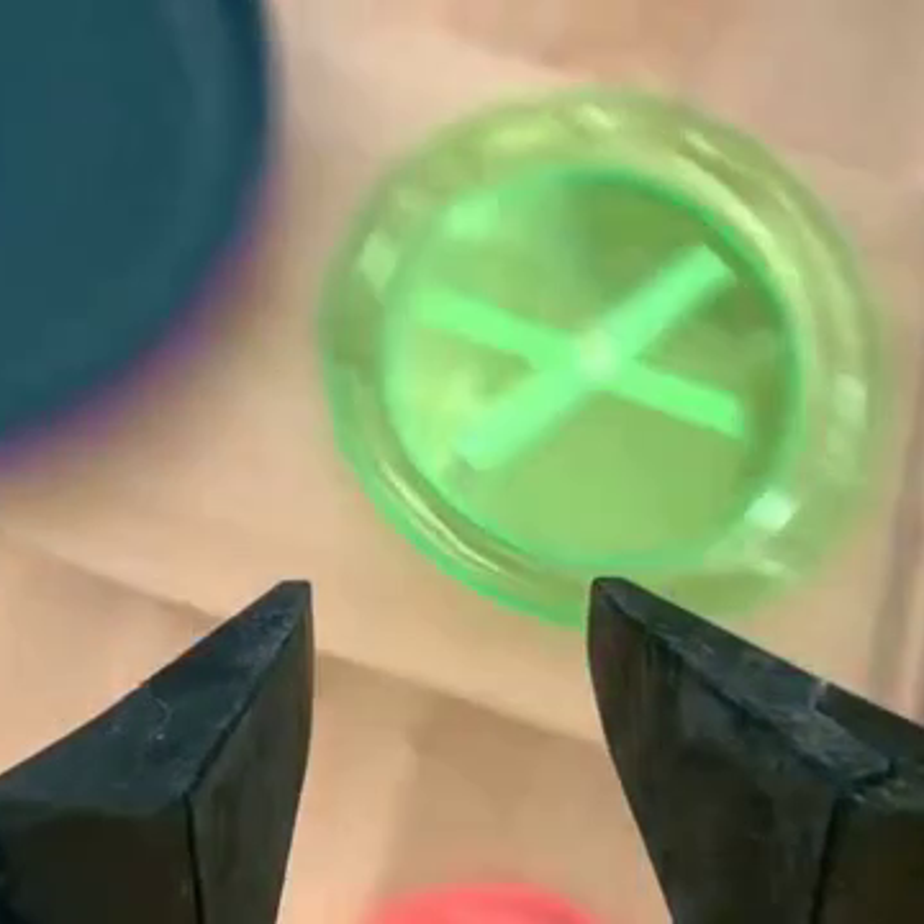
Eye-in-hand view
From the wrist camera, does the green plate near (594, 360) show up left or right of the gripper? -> Right
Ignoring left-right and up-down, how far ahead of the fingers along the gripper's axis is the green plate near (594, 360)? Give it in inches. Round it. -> Roughly 6 inches
